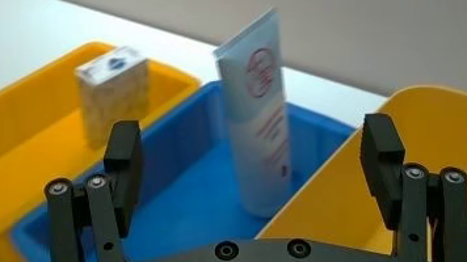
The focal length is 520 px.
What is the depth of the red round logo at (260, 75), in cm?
37.6
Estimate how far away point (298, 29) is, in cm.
61.1
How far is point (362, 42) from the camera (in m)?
0.557
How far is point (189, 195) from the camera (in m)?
0.472
